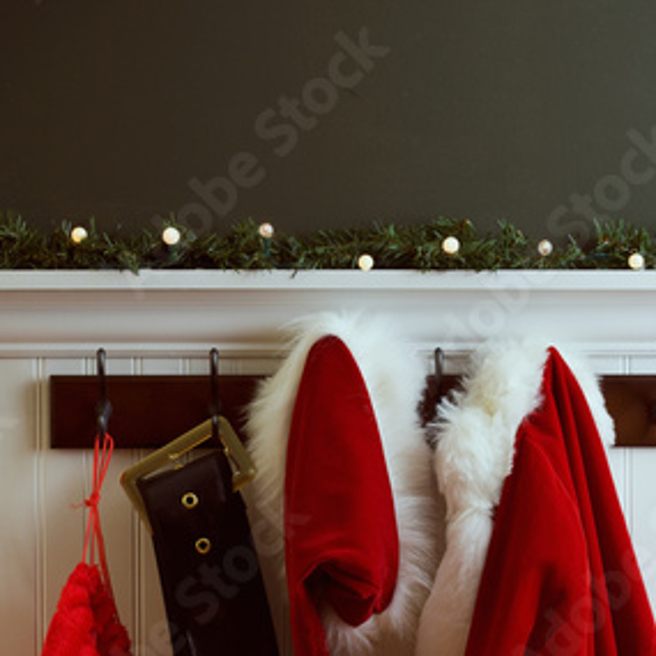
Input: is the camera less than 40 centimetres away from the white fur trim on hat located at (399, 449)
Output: nope
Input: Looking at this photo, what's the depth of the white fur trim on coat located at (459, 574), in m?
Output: roughly 1.053 metres
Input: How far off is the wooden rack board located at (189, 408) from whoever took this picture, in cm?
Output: roughly 114.3 centimetres
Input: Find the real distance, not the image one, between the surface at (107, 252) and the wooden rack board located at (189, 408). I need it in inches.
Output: roughly 6.6 inches
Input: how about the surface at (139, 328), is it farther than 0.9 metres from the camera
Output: yep
